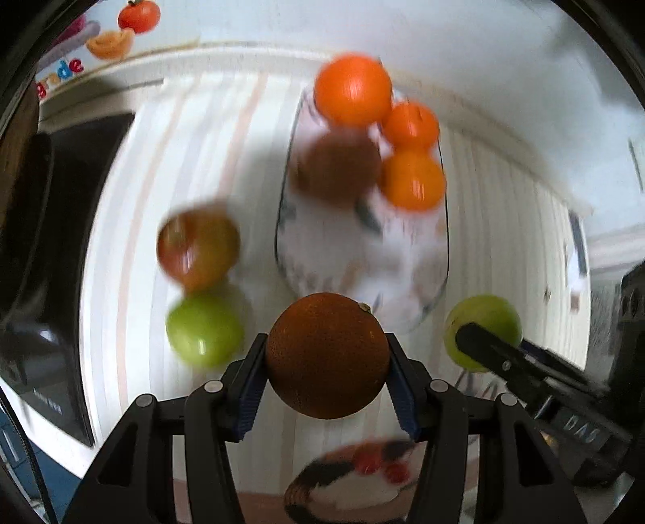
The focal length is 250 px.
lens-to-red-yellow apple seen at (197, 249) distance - 15 centimeters
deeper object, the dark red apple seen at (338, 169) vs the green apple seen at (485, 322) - the dark red apple
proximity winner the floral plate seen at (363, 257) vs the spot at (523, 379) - the spot at (523, 379)
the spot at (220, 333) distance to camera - 15 centimeters
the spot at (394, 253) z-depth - 23 centimeters
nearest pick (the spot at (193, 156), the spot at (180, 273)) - the spot at (180, 273)
